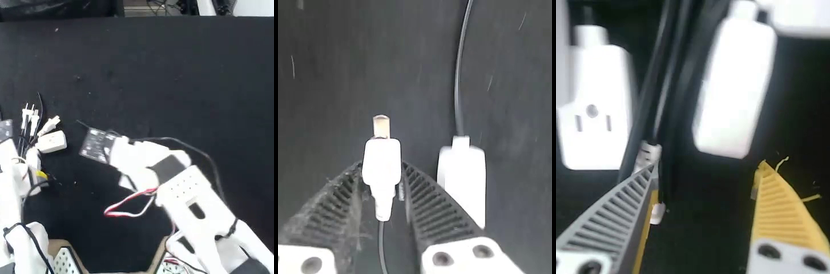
the black counter near (290, 85) depth estimate (m): 0.153
real distance point (402, 217) to the black counter near (290, 85) (m): 0.116
estimated depth of the white rectangular plastic block near (461, 177) (m): 0.178
the small white two-prong plug near (382, 157)–point (347, 170) distance (m): 0.017
depth to the small white two-prong plug near (382, 157) (m): 0.115
point (402, 217) z-depth (m): 0.187
